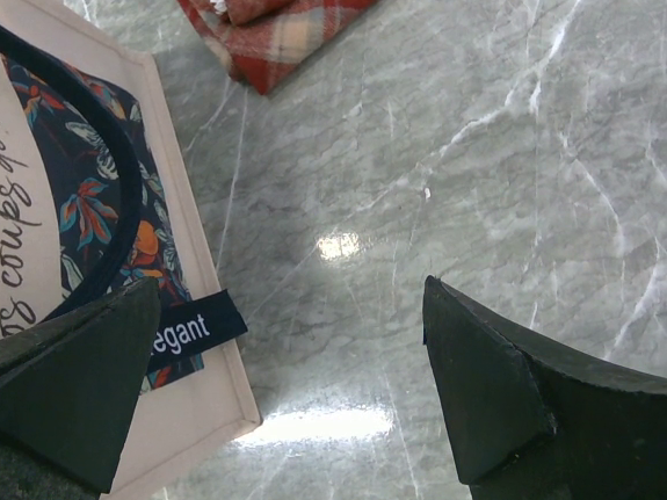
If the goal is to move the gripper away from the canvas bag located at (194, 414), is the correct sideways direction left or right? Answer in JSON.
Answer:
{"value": "right"}
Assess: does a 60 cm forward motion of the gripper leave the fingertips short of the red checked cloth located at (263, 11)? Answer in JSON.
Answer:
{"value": false}
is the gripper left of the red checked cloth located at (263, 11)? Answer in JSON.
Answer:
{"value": false}
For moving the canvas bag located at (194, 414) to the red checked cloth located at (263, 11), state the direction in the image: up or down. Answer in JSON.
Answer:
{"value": "up"}
